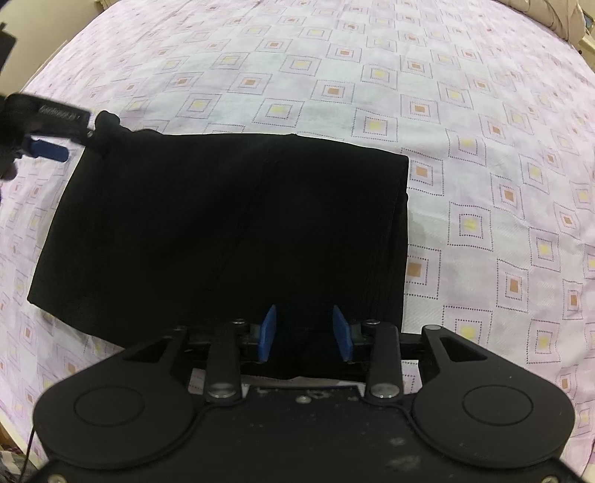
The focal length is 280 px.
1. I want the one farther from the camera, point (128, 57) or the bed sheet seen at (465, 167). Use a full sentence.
Ranking point (128, 57) and the bed sheet seen at (465, 167) by depth, the farther comes out as point (128, 57).
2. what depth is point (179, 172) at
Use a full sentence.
Seen from the camera, point (179, 172) lies at a depth of 6.5 inches.
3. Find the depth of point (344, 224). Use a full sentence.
Measured from the camera, point (344, 224) is 5.9 inches away.
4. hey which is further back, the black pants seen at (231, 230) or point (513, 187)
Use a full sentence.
Of the black pants seen at (231, 230) and point (513, 187), the one with the larger depth is point (513, 187).
